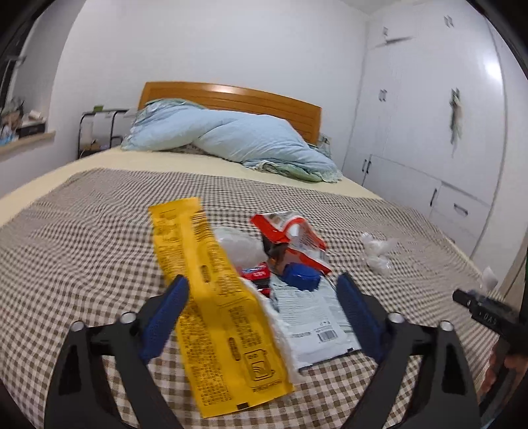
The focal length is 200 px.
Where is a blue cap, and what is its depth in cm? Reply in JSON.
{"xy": [301, 277], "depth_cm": 24.5}
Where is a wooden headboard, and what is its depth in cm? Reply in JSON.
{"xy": [231, 99], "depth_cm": 159.3}
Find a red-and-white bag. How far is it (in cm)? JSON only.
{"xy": [293, 238], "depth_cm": 24.8}
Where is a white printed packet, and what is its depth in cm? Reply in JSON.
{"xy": [313, 323], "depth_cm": 19.7}
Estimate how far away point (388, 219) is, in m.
0.69
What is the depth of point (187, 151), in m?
1.24
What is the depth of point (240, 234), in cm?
26.5
